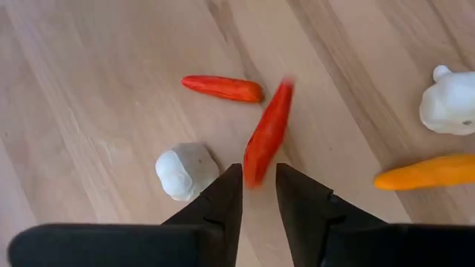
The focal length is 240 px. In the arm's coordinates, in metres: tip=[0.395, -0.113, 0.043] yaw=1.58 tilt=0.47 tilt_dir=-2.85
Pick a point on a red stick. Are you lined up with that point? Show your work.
Red stick: at (268, 133)
Spot straight below the gripper: (264, 173)
Offset right in the image ≈ 0.002 m
Offset up in the image ≈ 0.023 m
Image right, in the arm's axes = (cos(yaw), sin(yaw)) = (cos(1.58), sin(1.58)) = (-0.009, 1.000)
Image up, in the arm's axes = (-sin(yaw), cos(yaw)) = (-1.000, -0.009)
Move = offset right · image right + offset up · image up = 0.002 · (-0.009, 1.000) + 0.023 · (-1.000, -0.009) = (-0.023, 0.002) m
Target = tip + move = (0.395, -0.113) + (-0.023, 0.002) = (0.372, -0.111) m
Length of the move = √((-0.023)² + 0.002²) = 0.023 m
Lined up (within 0.02 m)? 0.023 ≥ 0.02, so no
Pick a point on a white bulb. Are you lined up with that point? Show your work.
White bulb: at (185, 170)
Spot straight below the gripper: (264, 173)
Offset right in the image ≈ -0.043 m
Offset up in the image ≈ 0.002 m
Image right, in the arm's axes = (cos(yaw), sin(yaw)) = (cos(1.58), sin(1.58)) = (-0.009, 1.000)
Image up, in the arm's axes = (-sin(yaw), cos(yaw)) = (-1.000, -0.009)
Move = offset right · image right + offset up · image up = -0.043 · (-0.009, 1.000) + 0.002 · (-1.000, -0.009) = (-0.002, -0.043) m
Target = tip + move = (0.395, -0.113) + (-0.002, -0.043) = (0.393, -0.156) m
Length of the move = √((-0.002)² + (-0.043)²) = 0.043 m
Lined up (within 0.02 m)? 0.043 ≥ 0.02, so no
